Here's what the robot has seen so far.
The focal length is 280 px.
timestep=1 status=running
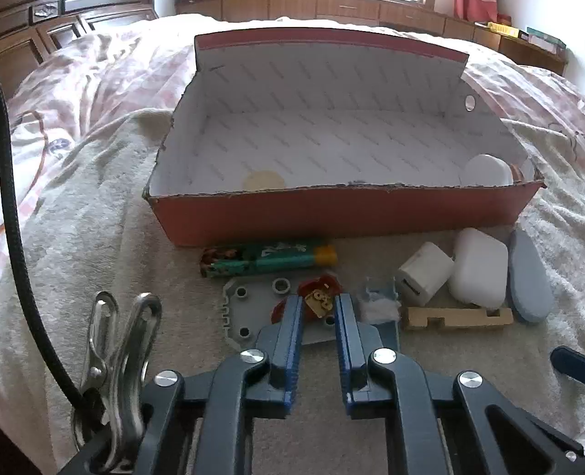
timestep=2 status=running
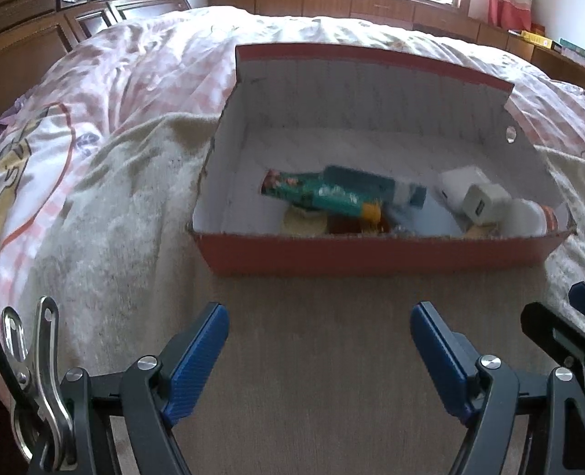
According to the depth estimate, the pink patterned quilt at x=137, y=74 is 16.3 inches from the camera.
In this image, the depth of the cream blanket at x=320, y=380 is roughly 5.7 inches.
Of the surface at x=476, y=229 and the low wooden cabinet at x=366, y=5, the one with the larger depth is the low wooden cabinet at x=366, y=5.
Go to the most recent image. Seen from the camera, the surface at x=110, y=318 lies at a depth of 6.0 inches.
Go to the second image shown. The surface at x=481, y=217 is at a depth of 6.5 inches.
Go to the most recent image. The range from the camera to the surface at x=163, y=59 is 17.5 inches.
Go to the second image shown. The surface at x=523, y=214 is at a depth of 6.1 inches.
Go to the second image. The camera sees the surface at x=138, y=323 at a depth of 6.1 inches.
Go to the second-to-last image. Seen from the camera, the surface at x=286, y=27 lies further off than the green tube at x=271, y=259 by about 1.6 inches.
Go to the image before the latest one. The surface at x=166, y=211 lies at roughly 5.7 inches from the camera.
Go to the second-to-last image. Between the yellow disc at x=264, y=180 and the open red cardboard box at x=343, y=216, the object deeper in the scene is the yellow disc.
